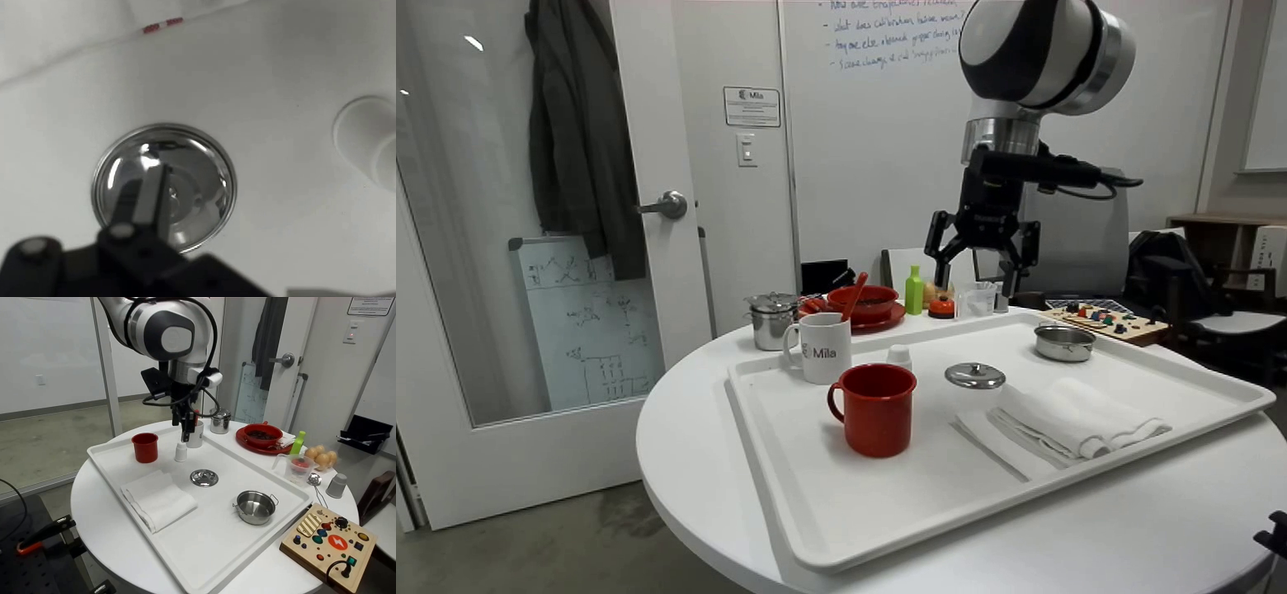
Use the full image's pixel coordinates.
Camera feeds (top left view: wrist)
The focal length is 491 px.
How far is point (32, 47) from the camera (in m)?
0.271
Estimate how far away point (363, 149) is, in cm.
28.2
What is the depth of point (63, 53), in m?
0.279
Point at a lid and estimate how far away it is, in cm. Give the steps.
Location: (201, 172)
Endpoints: (99, 160), (233, 205)
Size in pixels = √((233 − 99)² + (205 − 160)²) = 141 px
Real size ≈ 9.2 cm
Depth = focal length × real size ÷ size in pixels = 491 × 9.2 ÷ 141 = 32.0 cm
